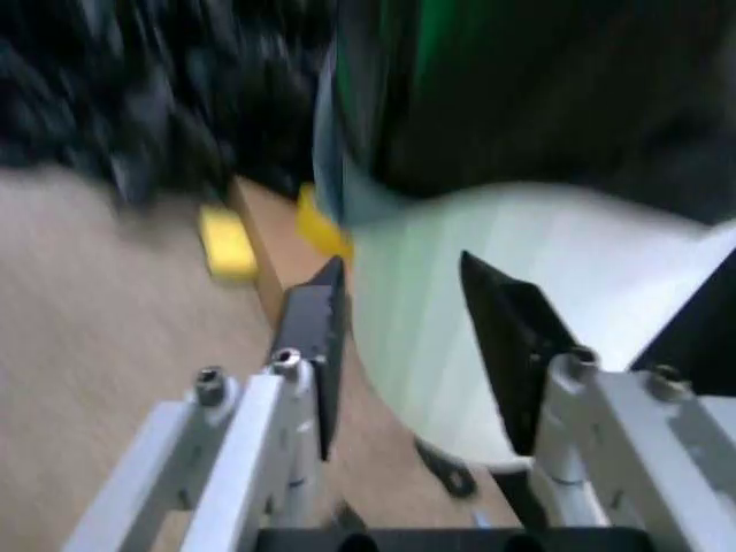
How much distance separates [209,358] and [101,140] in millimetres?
327

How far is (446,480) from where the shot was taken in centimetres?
48.3

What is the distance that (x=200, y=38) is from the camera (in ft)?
2.083

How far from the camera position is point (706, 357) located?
1.198 ft

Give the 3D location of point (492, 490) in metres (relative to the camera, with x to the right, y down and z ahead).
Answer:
(0.177, 0.219, 0.511)

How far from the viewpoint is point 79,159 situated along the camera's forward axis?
549 mm

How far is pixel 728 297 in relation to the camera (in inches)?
13.93

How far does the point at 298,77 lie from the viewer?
706mm

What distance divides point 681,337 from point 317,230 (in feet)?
1.589

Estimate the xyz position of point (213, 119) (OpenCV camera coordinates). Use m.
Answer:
(-0.264, -0.209, 0.653)

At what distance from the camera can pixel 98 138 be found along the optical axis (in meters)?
0.549

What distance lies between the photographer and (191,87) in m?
0.637

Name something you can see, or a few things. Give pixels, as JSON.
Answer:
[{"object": "trash bin", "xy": [416, 328]}]
